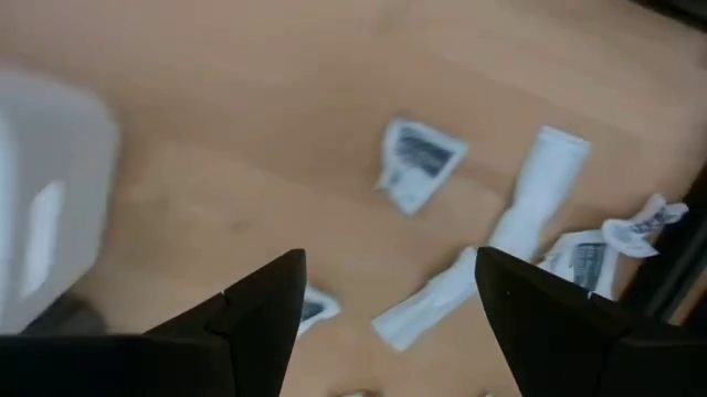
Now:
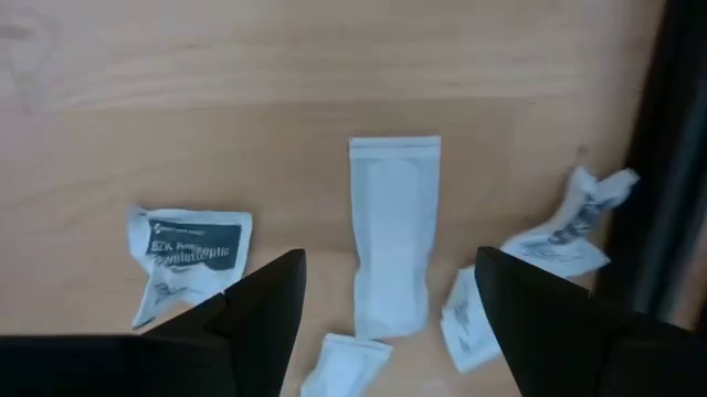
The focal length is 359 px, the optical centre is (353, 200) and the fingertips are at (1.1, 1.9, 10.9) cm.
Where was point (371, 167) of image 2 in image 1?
[547, 147]
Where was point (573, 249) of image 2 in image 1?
[640, 240]
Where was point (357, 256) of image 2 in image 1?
[510, 200]
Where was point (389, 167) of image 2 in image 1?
[557, 151]
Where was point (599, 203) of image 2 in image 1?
[666, 215]
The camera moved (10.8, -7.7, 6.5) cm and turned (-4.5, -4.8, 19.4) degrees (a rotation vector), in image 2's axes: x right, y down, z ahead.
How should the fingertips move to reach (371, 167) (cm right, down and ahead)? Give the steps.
Match in image 1: (547, 147)
Lens distortion: small
Corrected for the turn = (547, 147) rotated by (4.5, 4.8, -19.4) degrees = (556, 43)
Parallax in x = 556 - 371 = 185 px
Pixels from centre = 556 - 353 = 203 px
Depth = (focal length · move right - pixels from centre · move ahead) / parallax = (359 · 10.8 - 203 · 6.5) / 185 = (3877.2 - 1319.5) / 185 = 2557.7 / 185 = 13.8 cm
Right of the camera = (x - centre x) · depth / focal length = (371 - 353) · 13.8 / 359 = 0.7 cm
Down from the camera = (y - centre y) · depth / focal length = (167 - 200) · 13.8 / 359 = -1.3 cm
Offset = (right, down, depth) - fingertips = (0.7, -1.3, 13.8) - (1.1, 1.9, 10.9) = (-0.4, -3.2, 2.9) cm
Would closing now pinch that exact spot? no
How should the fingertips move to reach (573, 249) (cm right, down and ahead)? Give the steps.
Match in image 1: (640, 240)
Lens distortion: small
Corrected for the turn = (640, 240) rotated by (4.5, 4.8, -19.4) degrees = (686, 103)
Parallax in y = 103 - 249 = -146 px
Pixels from centre = 103 - 200 = -97 px
Depth = (focal length · move down - pixels from centre · move ahead) / parallax = (359 · (-7.7) - (-97) · 6.5) / (-146) = (-2764.3 - (-630.5)) / (-146) = -2133.8 / (-146) = 14.6 cm
Right of the camera ≈ 9.1 cm
Down from the camera ≈ 2.0 cm
Offset = (right, down, depth) - fingertips = (9.1, 2.0, 14.6) - (1.1, 1.9, 10.9) = (8.0, 0.1, 3.7) cm
Would closing now pinch that exact spot? no
